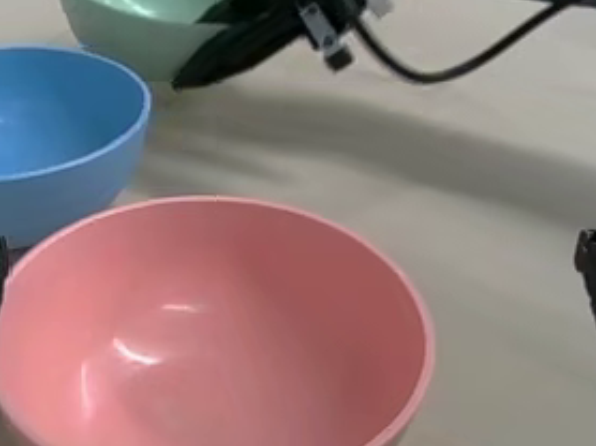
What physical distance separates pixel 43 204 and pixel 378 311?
14.9 cm

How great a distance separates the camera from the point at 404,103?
20.68 inches

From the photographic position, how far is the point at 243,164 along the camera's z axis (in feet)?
1.481

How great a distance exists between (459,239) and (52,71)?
223mm

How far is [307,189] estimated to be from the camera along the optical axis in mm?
433

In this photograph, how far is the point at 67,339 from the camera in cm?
29.7

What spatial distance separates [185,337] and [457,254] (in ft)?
0.447

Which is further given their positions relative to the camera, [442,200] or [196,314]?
[442,200]

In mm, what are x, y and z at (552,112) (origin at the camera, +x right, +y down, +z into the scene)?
(153, -67, 529)

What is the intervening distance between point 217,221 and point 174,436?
0.084 meters

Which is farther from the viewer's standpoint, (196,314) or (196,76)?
(196,76)

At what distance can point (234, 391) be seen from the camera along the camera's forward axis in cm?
30.2

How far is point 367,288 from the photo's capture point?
301 millimetres

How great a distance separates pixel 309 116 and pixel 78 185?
0.619 ft

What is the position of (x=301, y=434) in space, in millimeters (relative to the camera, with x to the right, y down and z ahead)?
(1, 70, 287)

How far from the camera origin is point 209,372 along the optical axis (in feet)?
1.017

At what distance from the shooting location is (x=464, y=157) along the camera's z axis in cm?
47.3

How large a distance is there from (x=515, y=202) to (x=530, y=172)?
0.116 ft

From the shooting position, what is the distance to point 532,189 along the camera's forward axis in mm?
447

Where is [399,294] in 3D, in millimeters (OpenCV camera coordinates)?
(33, 24, 288)
